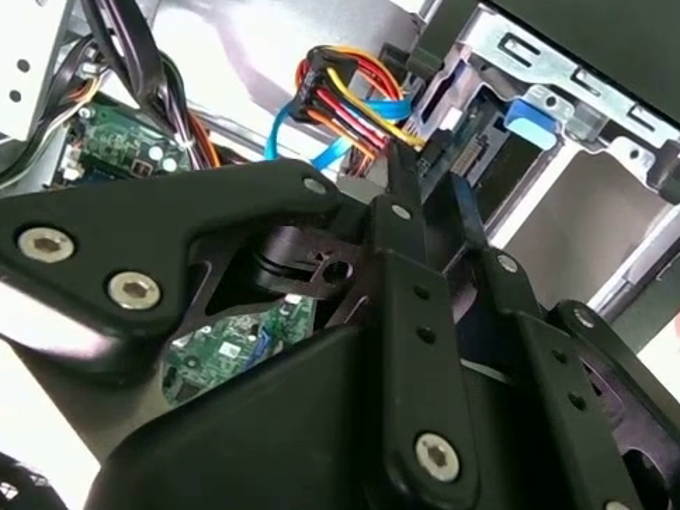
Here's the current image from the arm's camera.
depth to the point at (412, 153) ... 15.1 cm
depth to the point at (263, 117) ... 33.6 cm
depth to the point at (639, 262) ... 18.7 cm
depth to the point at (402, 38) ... 30.7 cm
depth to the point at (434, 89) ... 22.0 cm
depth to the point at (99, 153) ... 33.3 cm
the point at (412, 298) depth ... 9.0 cm
